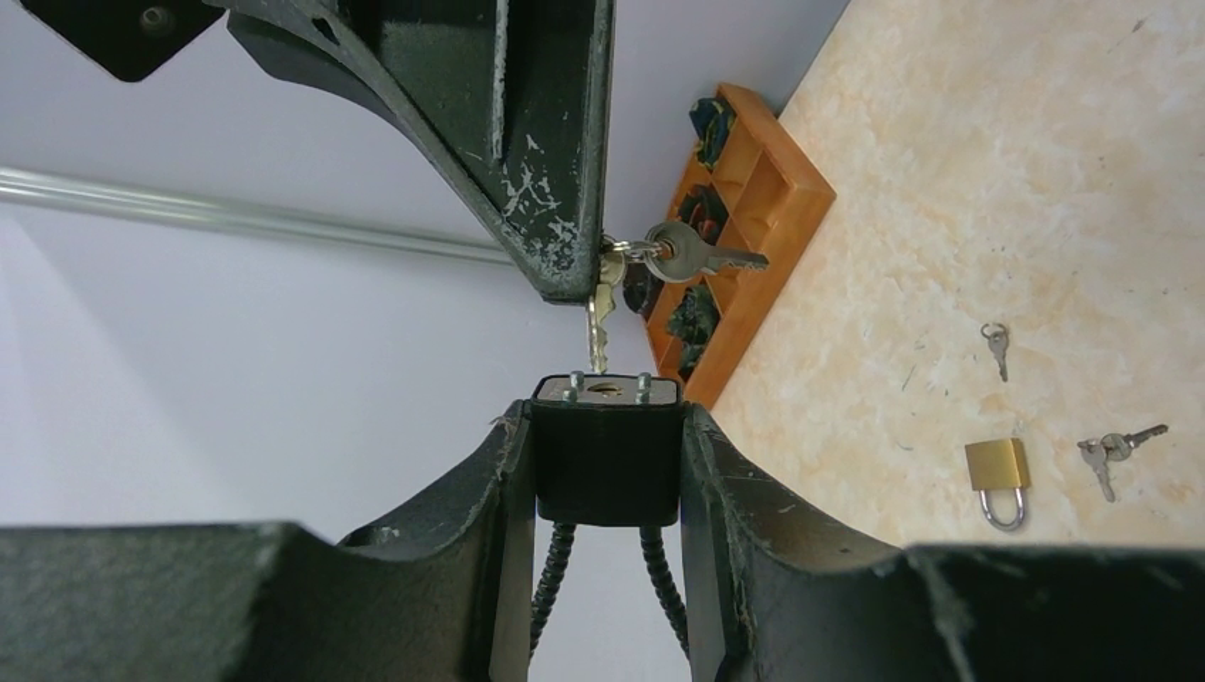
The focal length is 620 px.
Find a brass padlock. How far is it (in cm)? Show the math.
Position in the image: (998, 465)
Edge pixels: (992, 441), (1009, 530)
Apparent span = √((1009 − 992)² + (530 − 441)²) = 91 px
Physical span ≈ 5.9 cm
Depth = focal length × physical span ÷ apparent span = 620 × 5.9 ÷ 91 = 40.2 cm
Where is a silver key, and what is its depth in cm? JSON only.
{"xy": [692, 259], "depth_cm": 14.5}
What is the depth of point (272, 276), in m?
0.82
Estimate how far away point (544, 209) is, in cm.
13.3
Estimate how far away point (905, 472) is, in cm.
48.2
